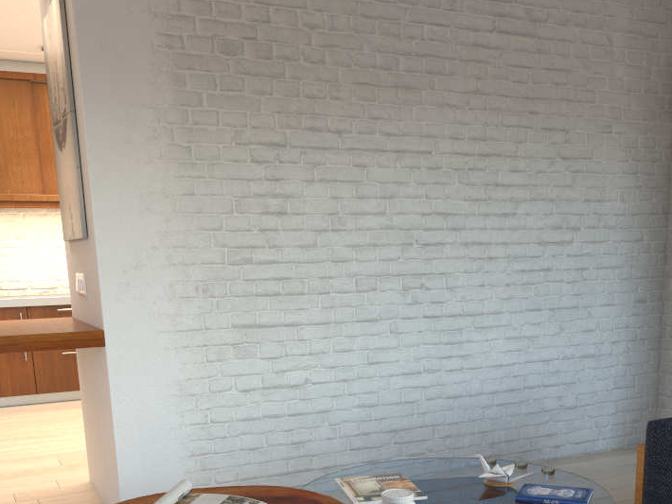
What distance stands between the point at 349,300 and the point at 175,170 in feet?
3.33

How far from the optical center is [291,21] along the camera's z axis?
4.07 meters

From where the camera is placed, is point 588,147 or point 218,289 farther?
point 588,147

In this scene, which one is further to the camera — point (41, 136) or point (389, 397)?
point (41, 136)

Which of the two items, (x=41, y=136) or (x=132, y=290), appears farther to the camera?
(x=41, y=136)

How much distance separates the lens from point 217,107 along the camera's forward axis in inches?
154

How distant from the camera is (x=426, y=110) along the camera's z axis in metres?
4.36

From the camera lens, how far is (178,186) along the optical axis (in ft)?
12.6

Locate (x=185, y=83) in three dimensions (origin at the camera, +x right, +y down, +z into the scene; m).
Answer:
(-0.64, -0.70, 3.86)

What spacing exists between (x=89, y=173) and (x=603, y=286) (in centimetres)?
288

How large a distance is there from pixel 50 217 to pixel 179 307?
451 centimetres

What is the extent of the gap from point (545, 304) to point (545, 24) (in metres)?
1.45

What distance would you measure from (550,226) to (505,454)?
130cm

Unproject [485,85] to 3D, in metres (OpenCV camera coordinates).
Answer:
(0.77, -0.83, 4.50)

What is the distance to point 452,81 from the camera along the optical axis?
4419mm

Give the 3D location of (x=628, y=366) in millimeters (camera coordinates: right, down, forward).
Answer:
(1787, 677, 4936)

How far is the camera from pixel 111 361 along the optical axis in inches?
145

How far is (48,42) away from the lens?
422 cm

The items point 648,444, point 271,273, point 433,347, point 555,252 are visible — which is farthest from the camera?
point 555,252

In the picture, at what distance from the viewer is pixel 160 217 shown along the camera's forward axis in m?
3.79

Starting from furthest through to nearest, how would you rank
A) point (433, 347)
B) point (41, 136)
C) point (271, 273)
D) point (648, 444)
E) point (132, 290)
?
point (41, 136) → point (433, 347) → point (271, 273) → point (132, 290) → point (648, 444)

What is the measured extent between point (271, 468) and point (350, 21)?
214 centimetres

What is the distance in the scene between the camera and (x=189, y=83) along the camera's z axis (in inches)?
152
